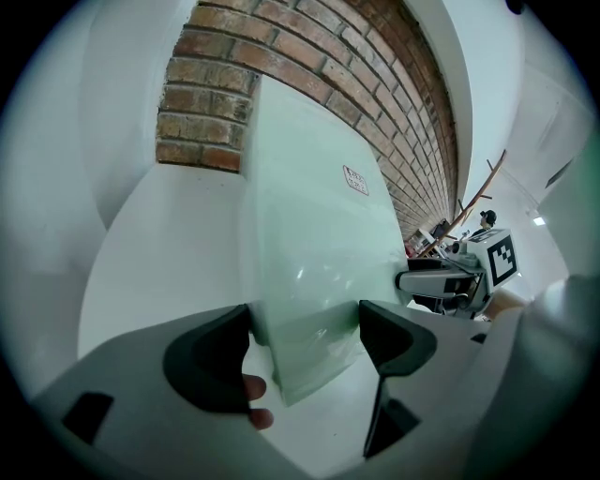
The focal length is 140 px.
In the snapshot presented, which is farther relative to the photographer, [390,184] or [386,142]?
[390,184]

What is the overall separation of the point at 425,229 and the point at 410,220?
1014 mm

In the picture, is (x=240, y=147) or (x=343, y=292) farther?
(x=240, y=147)

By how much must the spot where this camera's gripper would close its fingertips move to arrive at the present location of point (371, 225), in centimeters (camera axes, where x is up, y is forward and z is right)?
(6.6, 3.5, 6.8)

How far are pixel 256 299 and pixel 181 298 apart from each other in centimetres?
10.1

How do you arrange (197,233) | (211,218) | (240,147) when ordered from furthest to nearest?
1. (240,147)
2. (211,218)
3. (197,233)

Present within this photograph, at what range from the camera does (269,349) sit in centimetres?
7.8

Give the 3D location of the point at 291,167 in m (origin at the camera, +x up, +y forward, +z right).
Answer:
(0.058, 0.111, -0.009)

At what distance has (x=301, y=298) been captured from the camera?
0.313 feet

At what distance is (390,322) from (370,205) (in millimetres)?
121

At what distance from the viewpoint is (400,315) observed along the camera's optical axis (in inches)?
3.04

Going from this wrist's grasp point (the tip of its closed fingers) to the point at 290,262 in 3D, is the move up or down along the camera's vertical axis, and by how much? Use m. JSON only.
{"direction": "up", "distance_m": 0.035}

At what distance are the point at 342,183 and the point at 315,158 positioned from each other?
0.04 m

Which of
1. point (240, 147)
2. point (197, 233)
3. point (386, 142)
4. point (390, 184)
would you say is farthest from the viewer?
point (390, 184)

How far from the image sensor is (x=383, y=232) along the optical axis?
158mm

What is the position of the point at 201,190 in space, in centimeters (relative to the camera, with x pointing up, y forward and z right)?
(8.5, 22.4, -18.7)

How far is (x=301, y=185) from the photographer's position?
0.11 metres

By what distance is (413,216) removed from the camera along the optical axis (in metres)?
1.07

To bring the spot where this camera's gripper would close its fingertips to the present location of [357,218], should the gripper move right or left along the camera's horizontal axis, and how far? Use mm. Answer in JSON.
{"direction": "right", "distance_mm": 47}

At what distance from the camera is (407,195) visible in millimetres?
755

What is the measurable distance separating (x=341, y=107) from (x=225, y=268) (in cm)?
44.4

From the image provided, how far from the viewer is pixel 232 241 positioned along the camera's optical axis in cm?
19.7

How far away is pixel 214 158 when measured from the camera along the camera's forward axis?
27.3 centimetres

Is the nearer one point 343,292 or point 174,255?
point 343,292

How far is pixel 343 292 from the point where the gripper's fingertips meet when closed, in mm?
28

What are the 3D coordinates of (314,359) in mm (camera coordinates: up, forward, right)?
(-99, 92, 10)

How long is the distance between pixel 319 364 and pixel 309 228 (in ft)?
0.37
